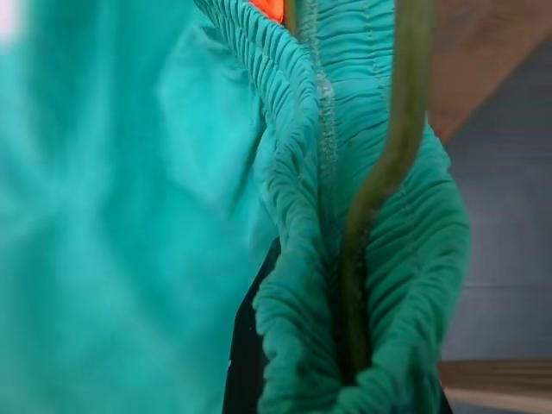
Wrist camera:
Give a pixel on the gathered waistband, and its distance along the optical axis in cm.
(405, 257), 7 cm
